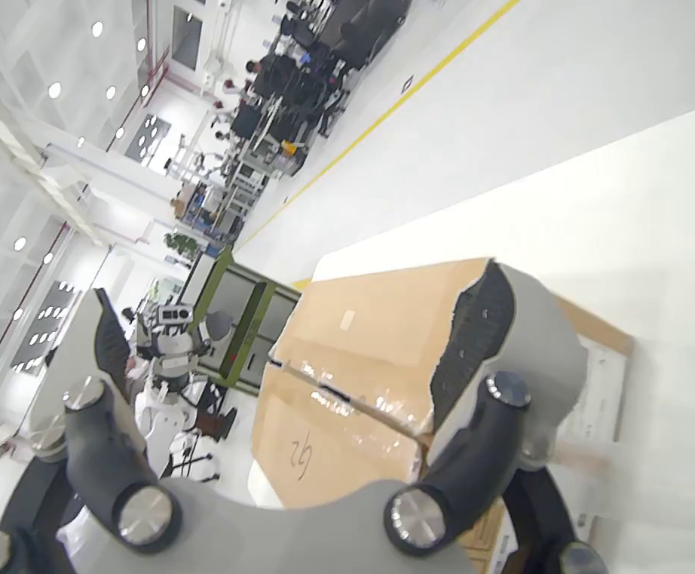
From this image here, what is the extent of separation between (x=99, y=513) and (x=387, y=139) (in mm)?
3067

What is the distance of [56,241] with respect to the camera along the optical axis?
5.590 meters

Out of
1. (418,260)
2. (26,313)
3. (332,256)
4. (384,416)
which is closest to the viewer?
(384,416)

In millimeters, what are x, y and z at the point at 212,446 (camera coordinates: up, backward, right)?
(-1525, -3302, -1286)

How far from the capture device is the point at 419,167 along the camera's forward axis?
2240 mm

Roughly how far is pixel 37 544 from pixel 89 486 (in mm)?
15

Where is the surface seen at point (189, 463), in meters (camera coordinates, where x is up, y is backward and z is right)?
(-1.667, -3.232, -1.487)

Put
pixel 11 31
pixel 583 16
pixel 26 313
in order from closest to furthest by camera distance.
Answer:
1. pixel 583 16
2. pixel 11 31
3. pixel 26 313

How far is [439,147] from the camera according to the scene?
2.125 m

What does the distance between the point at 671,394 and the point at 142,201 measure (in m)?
6.009

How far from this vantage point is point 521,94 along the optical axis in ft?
5.498

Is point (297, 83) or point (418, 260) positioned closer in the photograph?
point (418, 260)

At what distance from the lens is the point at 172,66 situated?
227.29 inches

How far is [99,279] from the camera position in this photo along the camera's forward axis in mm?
5721

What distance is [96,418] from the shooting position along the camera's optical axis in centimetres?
6.7

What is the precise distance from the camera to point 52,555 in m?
0.057

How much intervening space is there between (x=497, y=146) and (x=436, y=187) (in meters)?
0.387

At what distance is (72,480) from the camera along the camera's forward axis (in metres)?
0.060

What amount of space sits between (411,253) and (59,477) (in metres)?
0.611

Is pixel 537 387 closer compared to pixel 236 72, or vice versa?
pixel 537 387

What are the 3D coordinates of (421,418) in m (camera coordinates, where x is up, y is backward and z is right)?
(-0.084, -0.239, 0.045)

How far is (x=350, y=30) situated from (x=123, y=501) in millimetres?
4555

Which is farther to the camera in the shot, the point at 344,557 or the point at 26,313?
the point at 26,313
